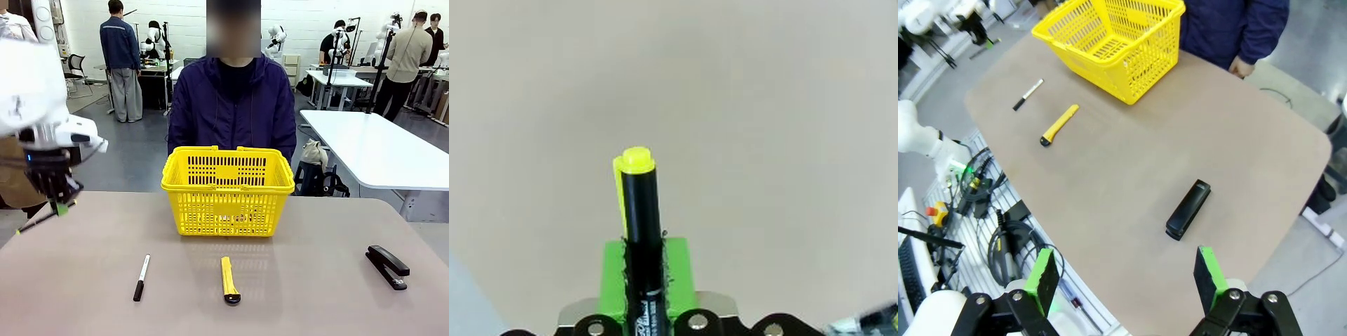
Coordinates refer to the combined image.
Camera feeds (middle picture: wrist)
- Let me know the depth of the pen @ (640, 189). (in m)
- 0.132 metres.
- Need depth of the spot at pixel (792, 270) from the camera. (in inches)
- 14.6 inches.
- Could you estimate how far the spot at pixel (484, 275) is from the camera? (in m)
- 0.395 metres.
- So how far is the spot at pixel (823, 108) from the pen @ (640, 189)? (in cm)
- 21.4 centimetres.
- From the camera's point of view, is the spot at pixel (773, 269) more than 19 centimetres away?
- Yes.
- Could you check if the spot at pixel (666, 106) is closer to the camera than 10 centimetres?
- No.
